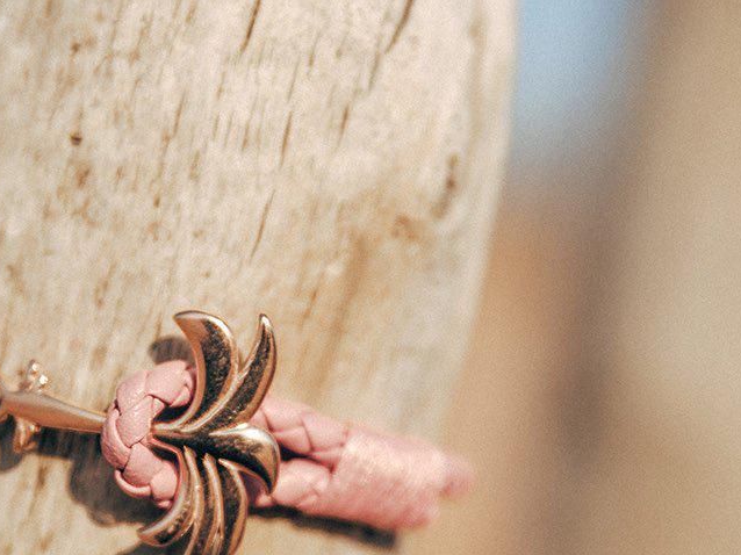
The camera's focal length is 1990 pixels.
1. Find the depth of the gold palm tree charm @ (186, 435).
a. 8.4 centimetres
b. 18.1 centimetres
b. 18.1 centimetres
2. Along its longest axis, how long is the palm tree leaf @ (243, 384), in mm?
11 millimetres
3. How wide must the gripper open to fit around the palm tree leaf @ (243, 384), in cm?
0.3 centimetres
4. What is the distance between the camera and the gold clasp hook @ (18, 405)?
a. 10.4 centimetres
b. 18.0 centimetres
b. 18.0 centimetres
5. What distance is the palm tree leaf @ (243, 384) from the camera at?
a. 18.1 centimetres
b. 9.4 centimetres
a. 18.1 centimetres
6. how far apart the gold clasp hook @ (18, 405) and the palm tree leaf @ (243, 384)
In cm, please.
2.1 centimetres
